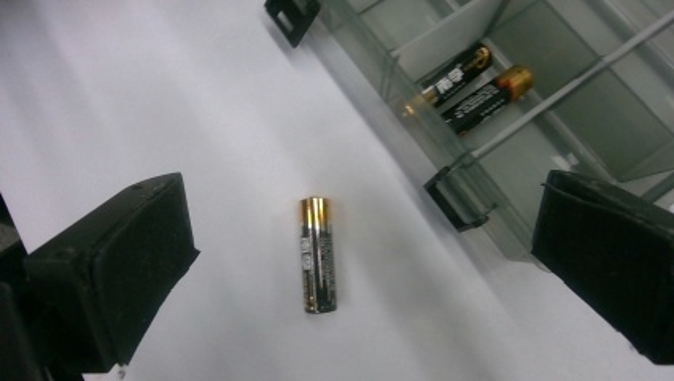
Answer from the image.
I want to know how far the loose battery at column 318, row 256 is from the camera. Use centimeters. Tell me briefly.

Maybe 14.6 centimeters.

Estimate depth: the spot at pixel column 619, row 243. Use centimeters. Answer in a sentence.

The spot at pixel column 619, row 243 sits about 6.4 centimeters away.

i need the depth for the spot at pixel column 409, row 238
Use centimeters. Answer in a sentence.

Its depth is about 15.8 centimeters.

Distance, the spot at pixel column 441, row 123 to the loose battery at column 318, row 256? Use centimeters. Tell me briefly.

About 7.2 centimeters apart.

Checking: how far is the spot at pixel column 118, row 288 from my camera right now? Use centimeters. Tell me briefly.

Close to 6.1 centimeters.

